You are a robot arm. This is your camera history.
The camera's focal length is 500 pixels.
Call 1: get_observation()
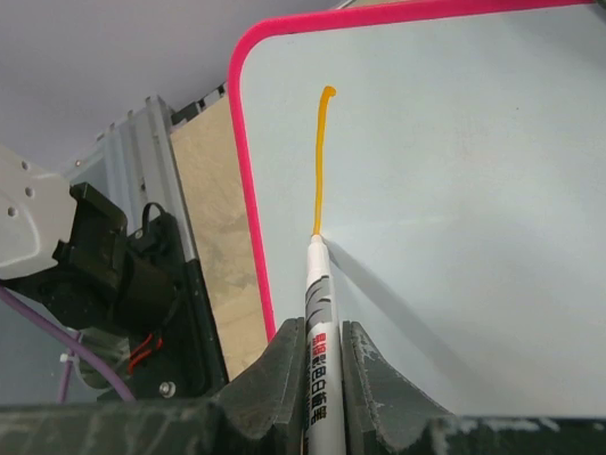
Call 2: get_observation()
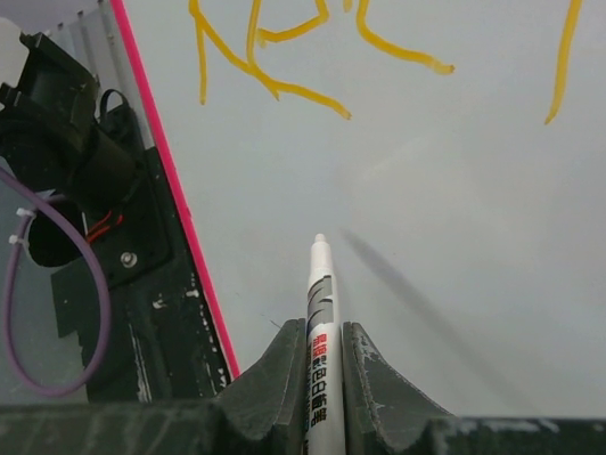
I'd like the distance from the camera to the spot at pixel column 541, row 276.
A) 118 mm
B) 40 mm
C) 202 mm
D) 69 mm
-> C
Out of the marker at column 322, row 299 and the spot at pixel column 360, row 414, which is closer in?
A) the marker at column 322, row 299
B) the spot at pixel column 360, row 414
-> B
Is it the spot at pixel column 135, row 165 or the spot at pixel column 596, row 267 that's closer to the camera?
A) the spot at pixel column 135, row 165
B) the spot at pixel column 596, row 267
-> B
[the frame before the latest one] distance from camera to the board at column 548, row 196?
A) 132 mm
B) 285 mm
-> A
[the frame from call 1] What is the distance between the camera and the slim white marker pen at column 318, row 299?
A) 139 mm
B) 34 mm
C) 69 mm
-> A
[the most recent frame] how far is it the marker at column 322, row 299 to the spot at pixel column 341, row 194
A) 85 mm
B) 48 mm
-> A
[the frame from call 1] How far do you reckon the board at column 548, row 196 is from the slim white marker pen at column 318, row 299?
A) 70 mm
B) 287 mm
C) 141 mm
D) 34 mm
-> A
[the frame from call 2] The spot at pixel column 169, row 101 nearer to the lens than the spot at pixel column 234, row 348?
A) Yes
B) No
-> A
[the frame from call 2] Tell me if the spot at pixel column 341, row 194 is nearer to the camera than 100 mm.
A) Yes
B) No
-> B
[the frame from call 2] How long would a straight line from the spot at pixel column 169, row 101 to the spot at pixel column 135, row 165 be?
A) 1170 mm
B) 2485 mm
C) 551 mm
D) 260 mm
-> D
